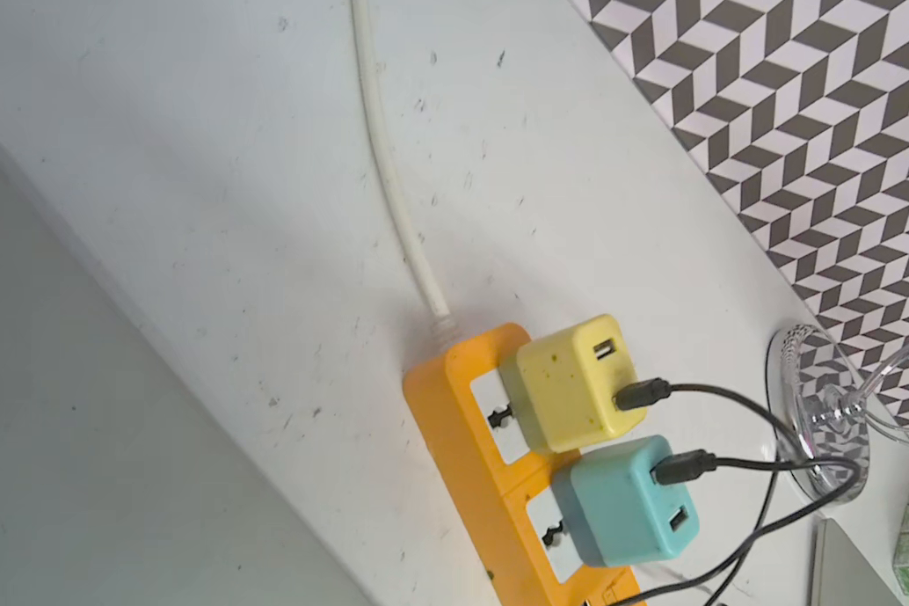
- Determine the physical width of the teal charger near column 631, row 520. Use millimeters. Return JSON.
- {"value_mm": 50}
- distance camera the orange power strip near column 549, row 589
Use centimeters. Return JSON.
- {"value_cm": 23.5}
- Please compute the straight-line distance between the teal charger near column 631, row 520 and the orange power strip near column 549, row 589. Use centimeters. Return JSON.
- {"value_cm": 4.3}
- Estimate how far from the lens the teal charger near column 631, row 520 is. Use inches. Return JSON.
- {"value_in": 8.8}
